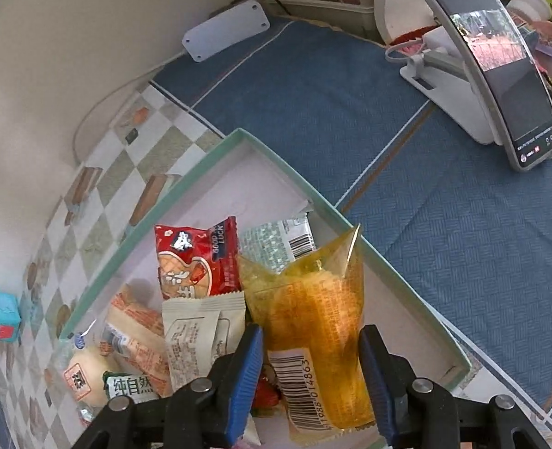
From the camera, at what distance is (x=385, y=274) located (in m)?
0.152

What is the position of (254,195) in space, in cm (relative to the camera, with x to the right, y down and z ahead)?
(-1.7, -2.2, 22.1)

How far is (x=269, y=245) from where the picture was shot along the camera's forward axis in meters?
0.168

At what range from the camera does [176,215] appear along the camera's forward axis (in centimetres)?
23.8

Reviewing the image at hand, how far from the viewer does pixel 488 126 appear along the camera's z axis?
17.2 centimetres

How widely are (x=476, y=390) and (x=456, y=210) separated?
0.393 feet

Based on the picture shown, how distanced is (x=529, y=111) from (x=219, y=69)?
33.6 cm

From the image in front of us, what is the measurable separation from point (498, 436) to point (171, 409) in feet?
0.286

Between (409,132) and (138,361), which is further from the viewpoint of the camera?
(409,132)

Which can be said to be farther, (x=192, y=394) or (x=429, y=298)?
(x=429, y=298)

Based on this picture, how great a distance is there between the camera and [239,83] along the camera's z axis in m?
0.293

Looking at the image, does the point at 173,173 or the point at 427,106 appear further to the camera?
the point at 173,173

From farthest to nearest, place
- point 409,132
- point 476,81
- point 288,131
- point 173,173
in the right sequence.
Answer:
point 173,173 > point 288,131 > point 409,132 > point 476,81

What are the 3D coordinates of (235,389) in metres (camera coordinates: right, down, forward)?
(-0.013, 0.047, 0.072)

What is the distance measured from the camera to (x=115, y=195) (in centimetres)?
30.4

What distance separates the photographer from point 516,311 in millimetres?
125

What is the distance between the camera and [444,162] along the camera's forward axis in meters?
0.180

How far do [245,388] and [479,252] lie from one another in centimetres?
16.2

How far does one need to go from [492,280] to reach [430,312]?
0.202ft

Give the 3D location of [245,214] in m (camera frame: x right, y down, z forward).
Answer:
(-0.023, -0.008, 0.218)

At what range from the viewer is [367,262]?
0.167m

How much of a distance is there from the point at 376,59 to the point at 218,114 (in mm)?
171

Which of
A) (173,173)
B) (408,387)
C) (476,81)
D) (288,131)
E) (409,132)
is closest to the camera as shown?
(408,387)
